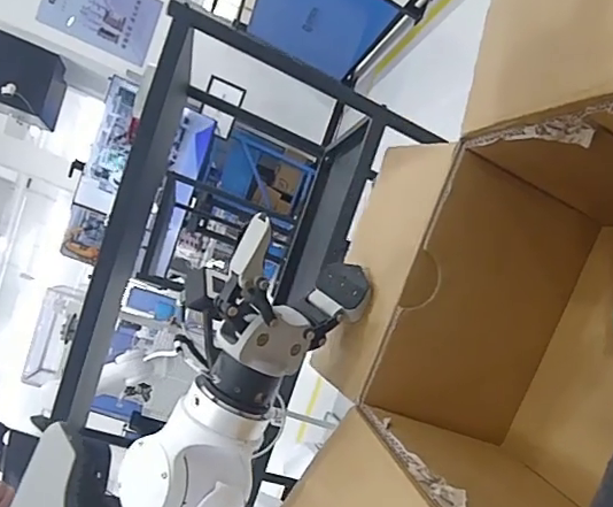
Q: In this picture, how far from the camera is pixel (340, 492)?
1) 57 inches
2) 29 inches
3) 15 inches
A: 3
Q: For this image, determine the depth of pixel (207, 497).
1) 9 inches
2) 3 inches
3) 5 inches
4) 18 inches
A: 4
Q: Distance from camera to pixel (433, 2) minus distance to pixel (459, 187): what is it?
1) 1129 inches
2) 546 inches
3) 128 inches
4) 264 inches
A: 3
